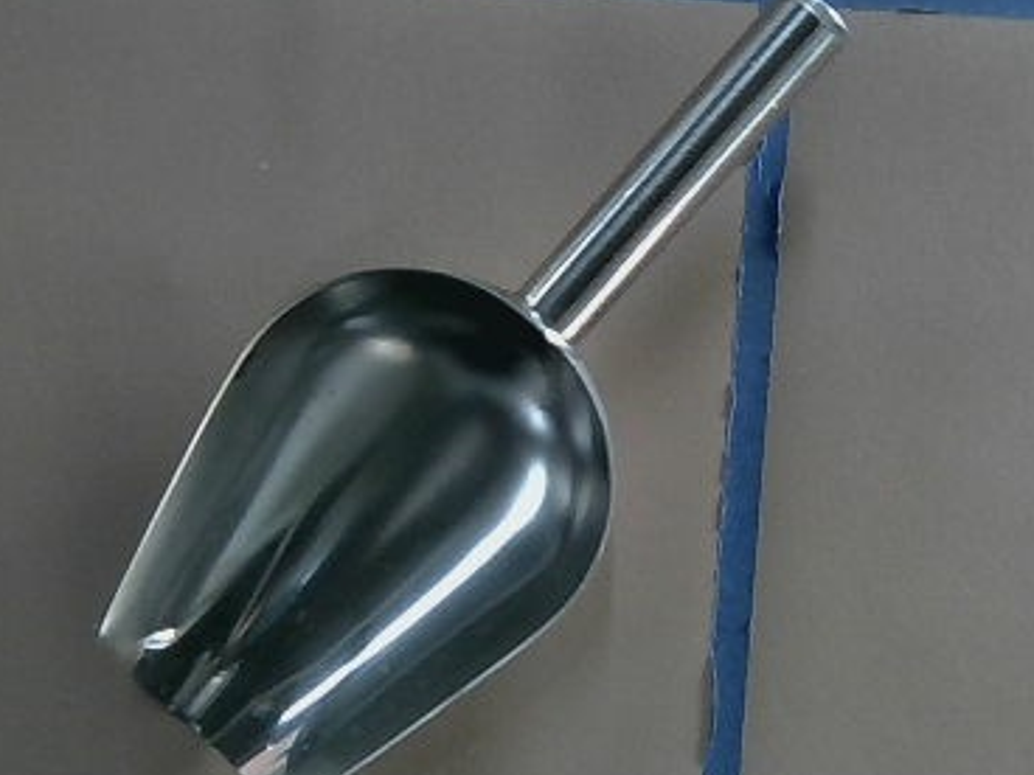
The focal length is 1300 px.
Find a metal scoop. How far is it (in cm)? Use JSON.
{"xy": [389, 520], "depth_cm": 31.9}
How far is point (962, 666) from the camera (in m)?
0.341
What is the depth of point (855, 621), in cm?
34.2
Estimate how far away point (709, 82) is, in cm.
29.1
